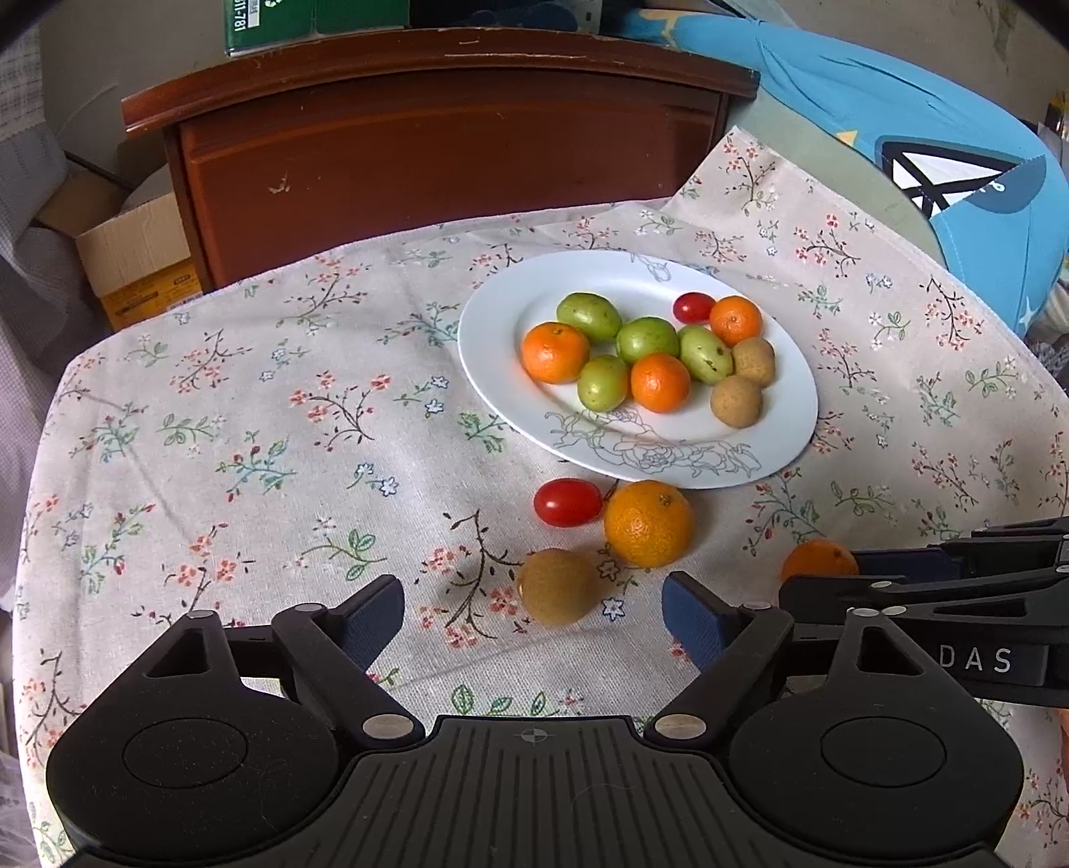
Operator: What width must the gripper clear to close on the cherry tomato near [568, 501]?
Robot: 0.019 m.
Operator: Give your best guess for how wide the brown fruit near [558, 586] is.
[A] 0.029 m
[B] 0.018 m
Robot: A
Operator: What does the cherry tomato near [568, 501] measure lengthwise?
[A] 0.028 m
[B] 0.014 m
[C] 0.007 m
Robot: A
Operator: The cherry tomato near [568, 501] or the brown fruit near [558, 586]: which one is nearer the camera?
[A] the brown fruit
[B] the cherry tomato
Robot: A
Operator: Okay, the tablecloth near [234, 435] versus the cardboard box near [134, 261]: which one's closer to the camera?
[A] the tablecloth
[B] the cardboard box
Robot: A
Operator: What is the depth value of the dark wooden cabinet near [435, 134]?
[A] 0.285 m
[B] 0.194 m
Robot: A
